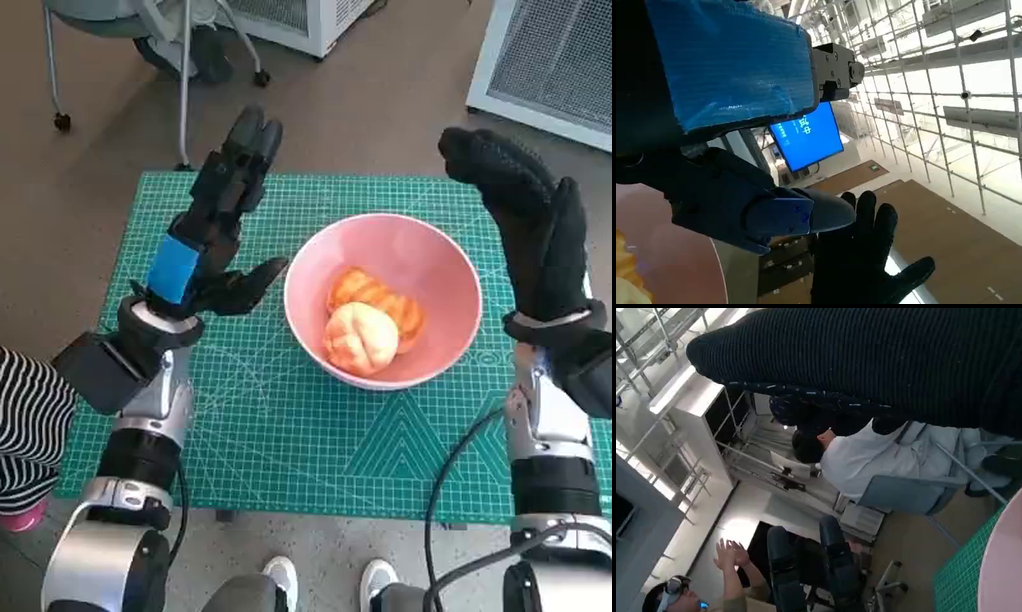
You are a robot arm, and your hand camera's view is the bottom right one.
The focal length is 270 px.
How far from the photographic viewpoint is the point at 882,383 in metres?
0.073

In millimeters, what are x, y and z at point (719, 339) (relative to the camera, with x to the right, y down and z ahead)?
(-31, -38, 85)

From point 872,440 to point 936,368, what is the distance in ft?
3.110

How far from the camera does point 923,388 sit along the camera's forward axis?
0.230 ft

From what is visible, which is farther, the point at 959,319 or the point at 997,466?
the point at 997,466

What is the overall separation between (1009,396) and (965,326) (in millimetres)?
19

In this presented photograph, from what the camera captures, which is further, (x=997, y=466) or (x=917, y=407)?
(x=997, y=466)

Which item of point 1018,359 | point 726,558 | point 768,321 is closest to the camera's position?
point 1018,359

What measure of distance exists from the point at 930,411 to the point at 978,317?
0.91 inches

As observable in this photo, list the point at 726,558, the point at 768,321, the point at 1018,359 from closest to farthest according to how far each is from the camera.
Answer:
the point at 1018,359 → the point at 768,321 → the point at 726,558

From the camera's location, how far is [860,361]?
0.073 metres

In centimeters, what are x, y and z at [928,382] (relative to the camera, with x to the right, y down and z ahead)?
(2.8, -2.0, 6.9)

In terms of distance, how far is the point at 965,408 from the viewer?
0.069 m

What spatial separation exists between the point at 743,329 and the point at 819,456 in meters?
1.106

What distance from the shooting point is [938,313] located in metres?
0.066

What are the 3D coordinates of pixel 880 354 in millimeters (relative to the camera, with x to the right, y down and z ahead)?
(16, -27, 71)

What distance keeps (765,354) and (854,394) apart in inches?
1.14

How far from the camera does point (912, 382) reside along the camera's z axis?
0.232 ft

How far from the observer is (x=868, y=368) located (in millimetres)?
73

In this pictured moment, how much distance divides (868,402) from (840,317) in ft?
0.078

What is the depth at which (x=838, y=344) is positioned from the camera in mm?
73

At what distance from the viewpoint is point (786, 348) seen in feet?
0.255

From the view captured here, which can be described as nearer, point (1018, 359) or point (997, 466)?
point (1018, 359)
